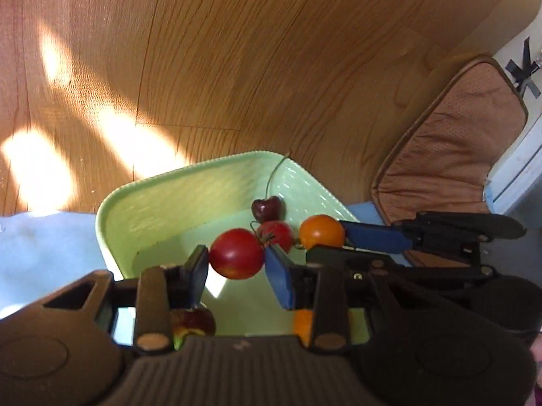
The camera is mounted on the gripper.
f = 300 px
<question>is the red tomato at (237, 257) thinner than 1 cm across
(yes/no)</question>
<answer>No.</answer>
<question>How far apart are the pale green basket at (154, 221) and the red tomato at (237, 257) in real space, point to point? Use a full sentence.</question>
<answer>The vector from the pale green basket at (154, 221) to the red tomato at (237, 257) has a length of 8.4 cm.</answer>
